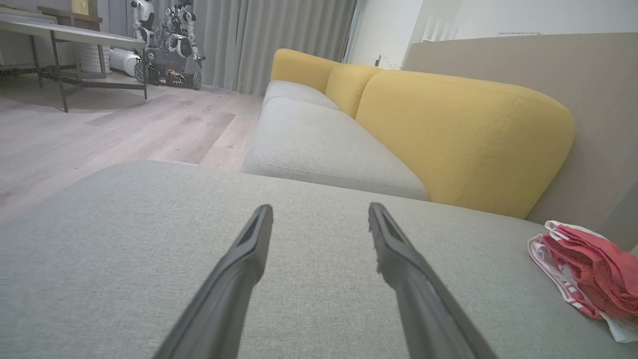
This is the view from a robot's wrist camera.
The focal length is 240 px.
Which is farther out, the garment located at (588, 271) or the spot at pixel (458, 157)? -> The spot at pixel (458, 157)
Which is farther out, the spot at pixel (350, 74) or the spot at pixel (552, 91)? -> The spot at pixel (350, 74)
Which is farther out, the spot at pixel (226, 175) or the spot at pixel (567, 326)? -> The spot at pixel (226, 175)
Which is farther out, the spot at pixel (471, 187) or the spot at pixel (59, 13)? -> The spot at pixel (59, 13)
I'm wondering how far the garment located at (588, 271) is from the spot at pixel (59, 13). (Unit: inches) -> 130.8 inches
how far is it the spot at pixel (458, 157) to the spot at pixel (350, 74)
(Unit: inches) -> 56.8 inches
